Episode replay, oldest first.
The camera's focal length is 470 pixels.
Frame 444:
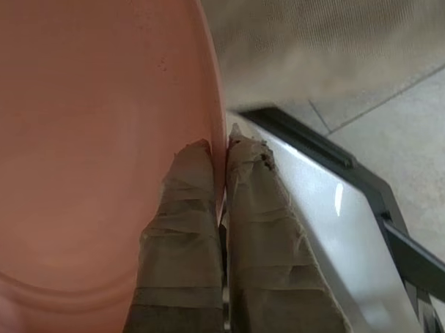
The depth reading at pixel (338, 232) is 0.467 m.
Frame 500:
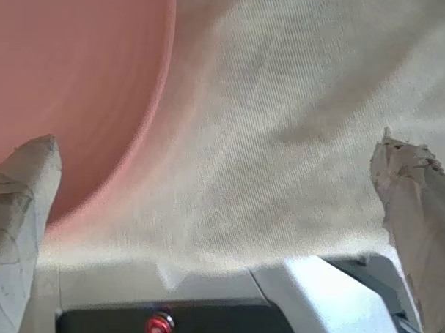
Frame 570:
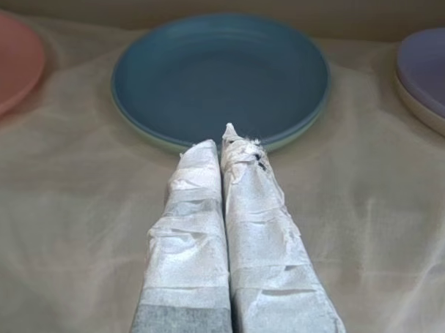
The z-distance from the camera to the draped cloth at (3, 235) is 0.343 m.
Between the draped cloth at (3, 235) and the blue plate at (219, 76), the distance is 0.231 m.
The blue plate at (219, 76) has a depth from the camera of 0.436 m.
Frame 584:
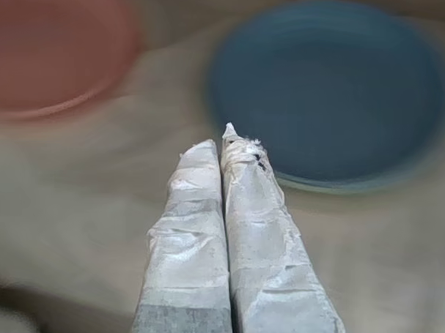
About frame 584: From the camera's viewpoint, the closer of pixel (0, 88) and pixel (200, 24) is pixel (0, 88).
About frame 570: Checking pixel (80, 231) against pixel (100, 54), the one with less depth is pixel (80, 231).
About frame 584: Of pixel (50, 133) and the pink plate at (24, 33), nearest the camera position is pixel (50, 133).
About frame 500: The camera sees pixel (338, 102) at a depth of 0.146 m.
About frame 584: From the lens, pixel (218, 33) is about 0.426 m away.
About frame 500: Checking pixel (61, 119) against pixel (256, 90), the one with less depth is pixel (256, 90).
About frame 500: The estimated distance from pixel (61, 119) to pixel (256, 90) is 0.075 m.
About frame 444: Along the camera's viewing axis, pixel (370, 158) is 0.750 m out.
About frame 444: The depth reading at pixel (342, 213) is 0.471 m.
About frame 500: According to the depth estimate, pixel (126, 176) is 0.169 m from the camera.
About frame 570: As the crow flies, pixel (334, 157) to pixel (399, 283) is 0.115 m.
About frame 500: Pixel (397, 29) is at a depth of 0.135 m.
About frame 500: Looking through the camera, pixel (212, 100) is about 0.153 m away.
